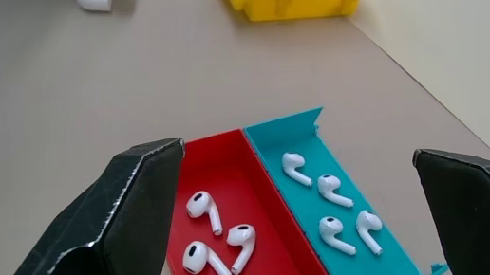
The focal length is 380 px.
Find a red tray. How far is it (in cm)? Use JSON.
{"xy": [221, 166], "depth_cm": 28.2}
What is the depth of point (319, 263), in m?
0.218
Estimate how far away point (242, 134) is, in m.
0.273
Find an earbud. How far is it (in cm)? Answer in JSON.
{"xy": [329, 226], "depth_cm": 25.6}
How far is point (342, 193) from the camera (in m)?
0.288
